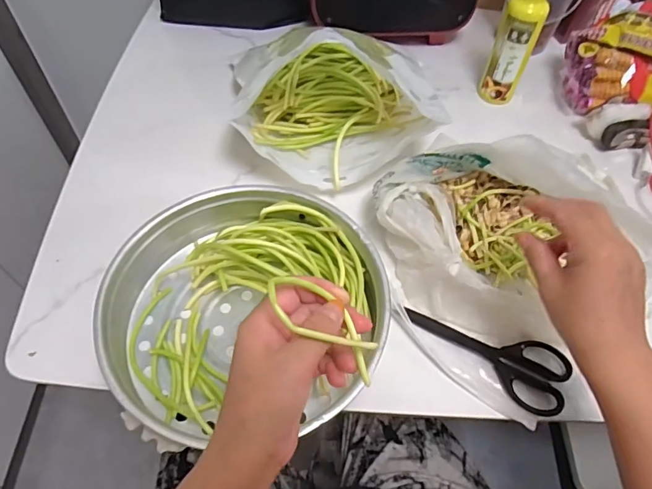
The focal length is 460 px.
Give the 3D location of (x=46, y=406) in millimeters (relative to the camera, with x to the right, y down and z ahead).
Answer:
(-675, 392, 1112)

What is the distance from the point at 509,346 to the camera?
1.499 feet

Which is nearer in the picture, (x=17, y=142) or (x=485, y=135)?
(x=485, y=135)

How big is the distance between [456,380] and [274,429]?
0.779 feet

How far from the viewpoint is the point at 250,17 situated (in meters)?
0.753

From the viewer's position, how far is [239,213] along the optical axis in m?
0.506

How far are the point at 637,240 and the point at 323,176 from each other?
1.096 feet

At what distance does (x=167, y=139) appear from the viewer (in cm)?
65.7

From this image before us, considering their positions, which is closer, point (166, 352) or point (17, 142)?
point (166, 352)

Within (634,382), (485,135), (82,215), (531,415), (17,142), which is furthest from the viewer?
(17,142)

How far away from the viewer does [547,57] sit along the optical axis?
0.762 metres

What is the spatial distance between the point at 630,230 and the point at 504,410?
216 millimetres

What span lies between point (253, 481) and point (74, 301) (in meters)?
0.327

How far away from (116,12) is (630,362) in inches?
50.27

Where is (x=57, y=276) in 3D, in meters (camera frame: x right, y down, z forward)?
(-0.289, 0.035, 0.496)

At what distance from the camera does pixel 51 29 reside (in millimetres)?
1061

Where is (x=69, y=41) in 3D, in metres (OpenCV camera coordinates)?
(-0.614, -0.485, 1.102)

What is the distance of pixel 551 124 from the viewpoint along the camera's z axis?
26.75 inches

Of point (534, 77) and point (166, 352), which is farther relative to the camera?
point (534, 77)

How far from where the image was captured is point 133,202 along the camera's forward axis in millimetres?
586

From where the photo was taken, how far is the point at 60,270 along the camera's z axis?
503 mm

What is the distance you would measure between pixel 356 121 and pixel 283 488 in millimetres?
481

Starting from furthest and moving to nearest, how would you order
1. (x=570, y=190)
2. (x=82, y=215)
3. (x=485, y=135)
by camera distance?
1. (x=485, y=135)
2. (x=82, y=215)
3. (x=570, y=190)
